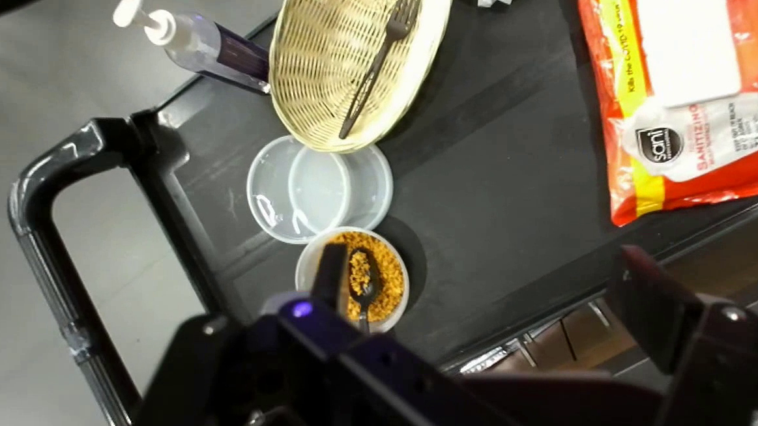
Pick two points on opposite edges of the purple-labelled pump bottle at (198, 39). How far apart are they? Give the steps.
Actual span: about 4.7 cm
Endpoints: (181, 67), (211, 20)
Span in the image = sqrt((211 - 181)^2 + (67 - 20)^2) = 56 px
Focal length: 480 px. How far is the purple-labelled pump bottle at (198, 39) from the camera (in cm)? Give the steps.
Depth = focal length * actual span / span in the image = 480 * 4.7 / 56 = 40.3 cm
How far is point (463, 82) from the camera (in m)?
0.493
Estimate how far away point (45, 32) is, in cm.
79.7
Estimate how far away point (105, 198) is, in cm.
61.5
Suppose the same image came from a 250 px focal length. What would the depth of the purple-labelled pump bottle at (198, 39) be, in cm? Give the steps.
Depth = focal length * actual span / span in the image = 250 * 4.7 / 56 = 21.0 cm
